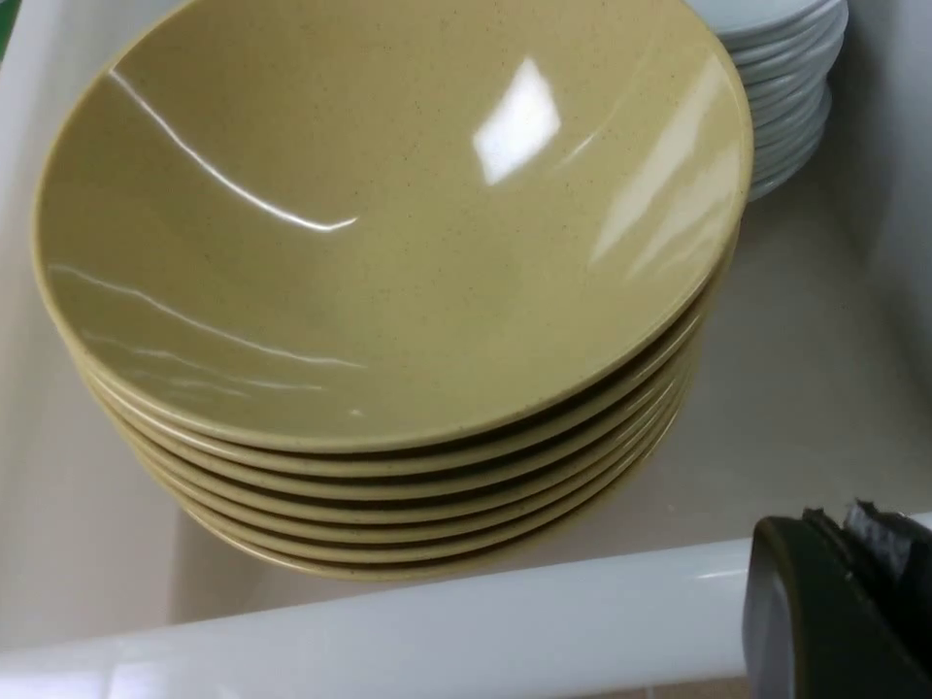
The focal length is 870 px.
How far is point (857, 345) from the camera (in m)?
0.410
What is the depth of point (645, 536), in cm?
36.8
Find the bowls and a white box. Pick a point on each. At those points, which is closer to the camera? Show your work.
Bowls: at (395, 252), depth ≈ 36.0 cm
White box: at (453, 631), depth ≈ 21.4 cm
Comparison: 21.4 < 36.0
Closer to the camera: white box
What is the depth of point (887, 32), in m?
0.388
